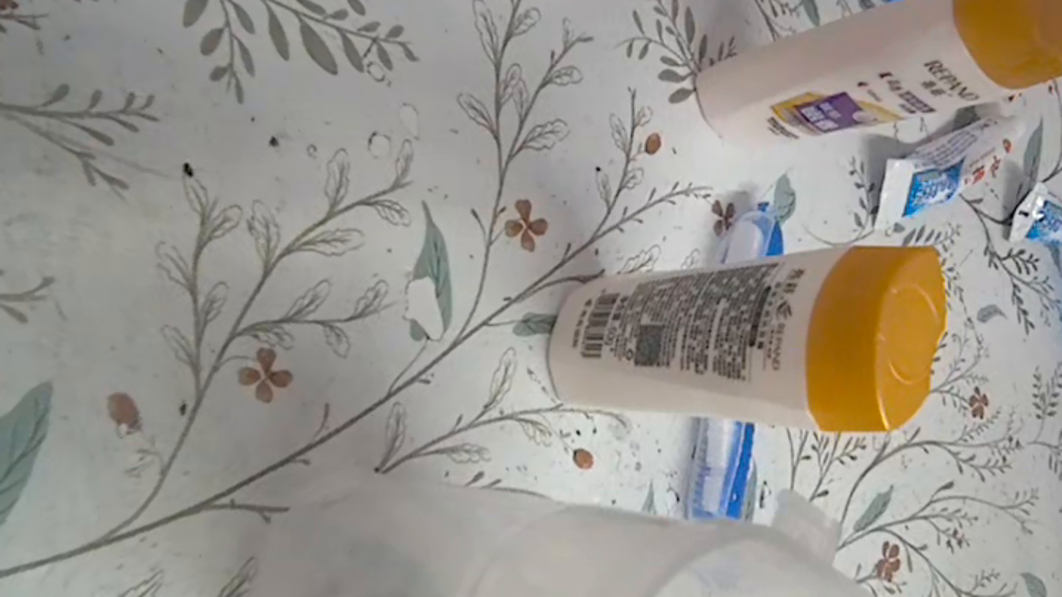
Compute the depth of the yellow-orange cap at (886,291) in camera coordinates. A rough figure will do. 21 centimeters
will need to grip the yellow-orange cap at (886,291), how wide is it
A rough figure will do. 3 centimeters
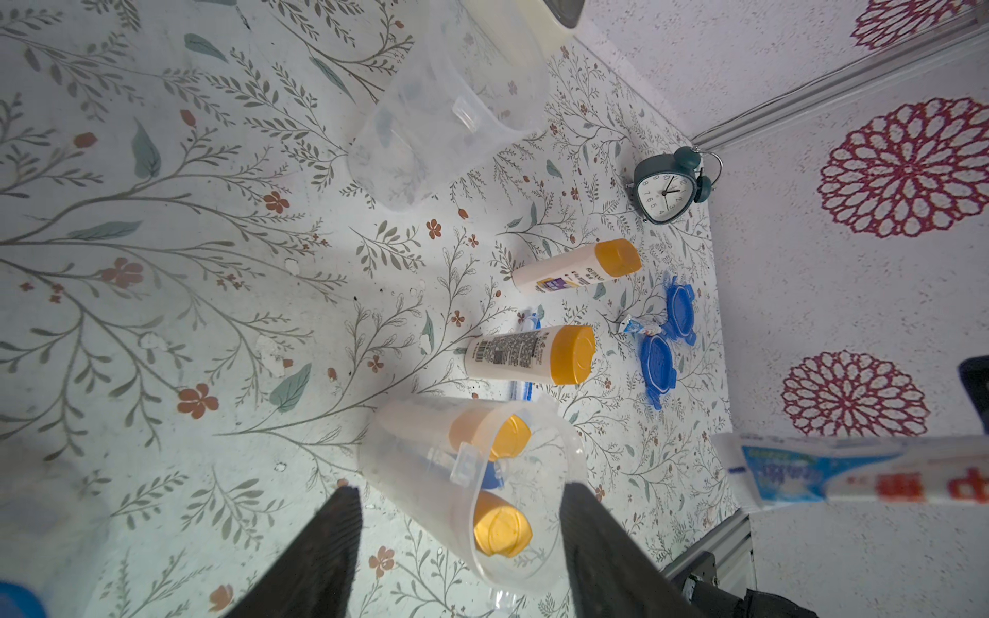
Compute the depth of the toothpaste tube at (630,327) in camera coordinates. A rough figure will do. 47 centimeters
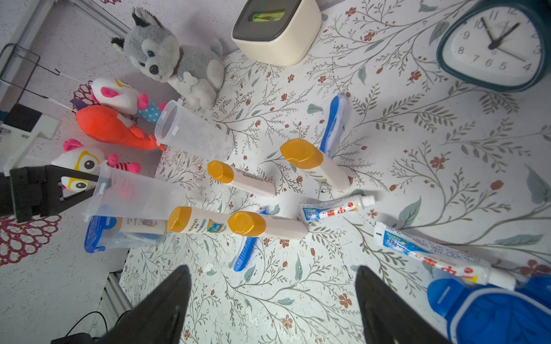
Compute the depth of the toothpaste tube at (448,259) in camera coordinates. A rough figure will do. 18 centimeters
